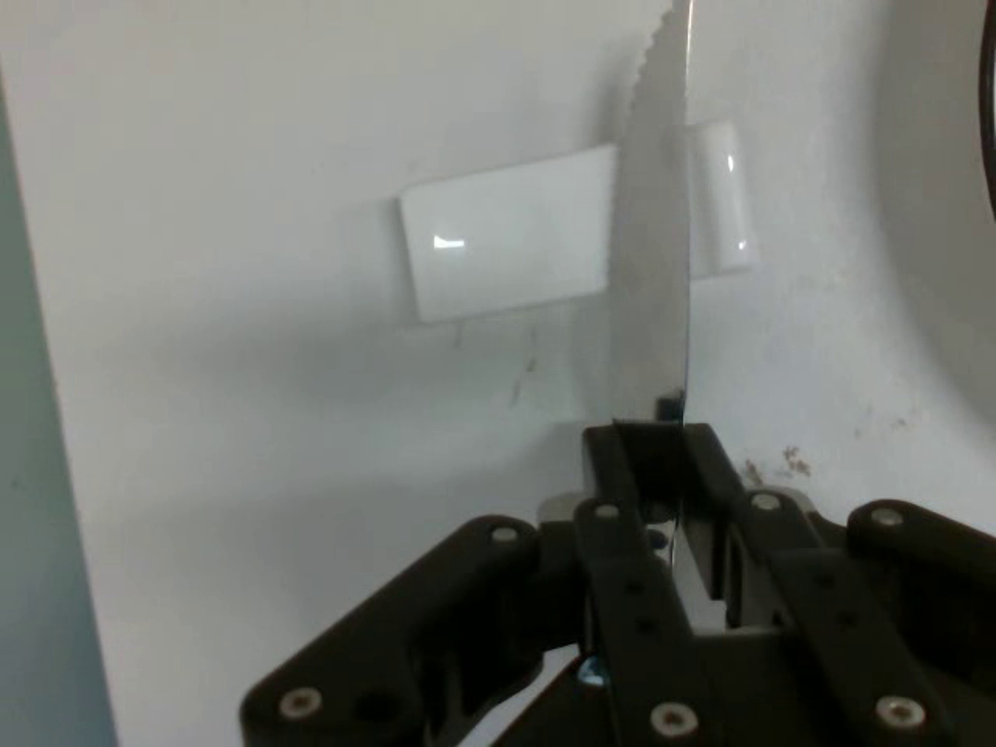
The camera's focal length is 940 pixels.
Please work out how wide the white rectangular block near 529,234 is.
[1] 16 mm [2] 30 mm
[2]

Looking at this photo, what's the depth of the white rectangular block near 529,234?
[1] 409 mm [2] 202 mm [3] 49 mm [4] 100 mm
[2]

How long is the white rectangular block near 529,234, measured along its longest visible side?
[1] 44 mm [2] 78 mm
[1]

